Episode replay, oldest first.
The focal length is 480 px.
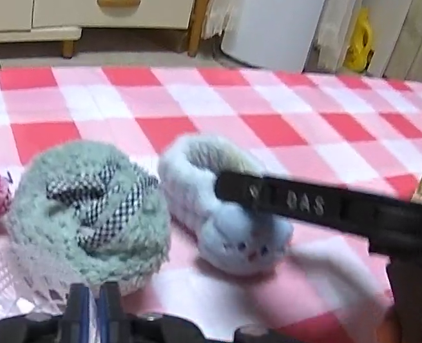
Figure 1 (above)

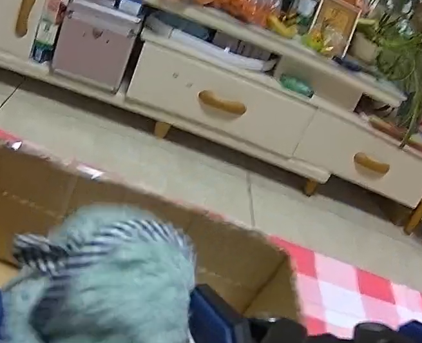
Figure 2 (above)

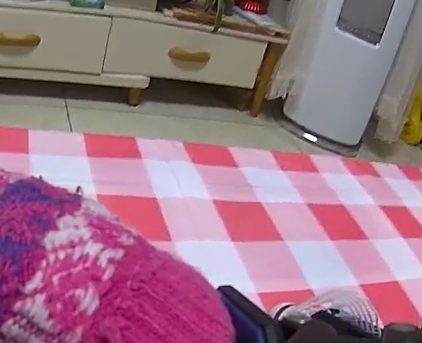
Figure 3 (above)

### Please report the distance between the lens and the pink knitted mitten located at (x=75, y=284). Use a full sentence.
The camera sees the pink knitted mitten located at (x=75, y=284) at a depth of 4.1 in.

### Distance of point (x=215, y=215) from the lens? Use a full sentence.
In camera coordinates, point (x=215, y=215) has a depth of 16.0 in.

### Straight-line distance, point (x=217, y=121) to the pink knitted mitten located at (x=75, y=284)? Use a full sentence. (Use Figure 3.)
The Euclidean distance from point (x=217, y=121) to the pink knitted mitten located at (x=75, y=284) measures 57.1 in.

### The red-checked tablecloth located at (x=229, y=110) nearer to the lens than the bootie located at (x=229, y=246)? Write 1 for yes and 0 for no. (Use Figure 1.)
0

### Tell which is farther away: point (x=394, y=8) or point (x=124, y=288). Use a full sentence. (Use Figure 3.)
Comparing point (x=124, y=288) and point (x=394, y=8), the more distant object is point (x=394, y=8).

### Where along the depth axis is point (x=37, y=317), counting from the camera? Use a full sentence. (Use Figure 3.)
Point (x=37, y=317) appears at a camera distance of 3.9 in.

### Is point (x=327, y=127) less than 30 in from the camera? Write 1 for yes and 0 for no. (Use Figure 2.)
0

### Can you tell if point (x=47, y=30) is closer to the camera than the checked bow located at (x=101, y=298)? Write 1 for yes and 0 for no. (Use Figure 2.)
0

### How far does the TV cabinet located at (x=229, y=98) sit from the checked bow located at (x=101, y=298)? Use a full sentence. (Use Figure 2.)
The checked bow located at (x=101, y=298) and the TV cabinet located at (x=229, y=98) are 48.3 in apart.

